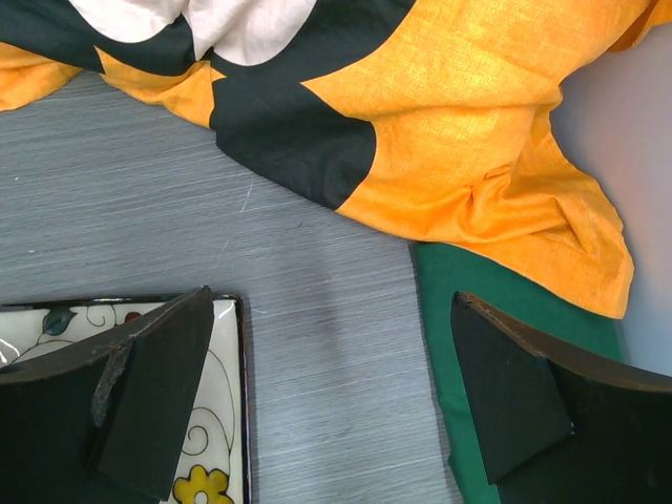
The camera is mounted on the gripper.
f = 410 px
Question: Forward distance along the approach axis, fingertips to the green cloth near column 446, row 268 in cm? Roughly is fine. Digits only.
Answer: 12

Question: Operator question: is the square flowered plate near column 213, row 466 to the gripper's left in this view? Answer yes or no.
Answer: Yes

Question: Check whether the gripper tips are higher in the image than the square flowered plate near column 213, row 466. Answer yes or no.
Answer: Yes

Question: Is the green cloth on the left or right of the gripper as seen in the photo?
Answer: right

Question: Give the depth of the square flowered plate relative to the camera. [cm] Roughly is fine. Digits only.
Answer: 30

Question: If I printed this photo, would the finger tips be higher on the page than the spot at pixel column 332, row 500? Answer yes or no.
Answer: Yes

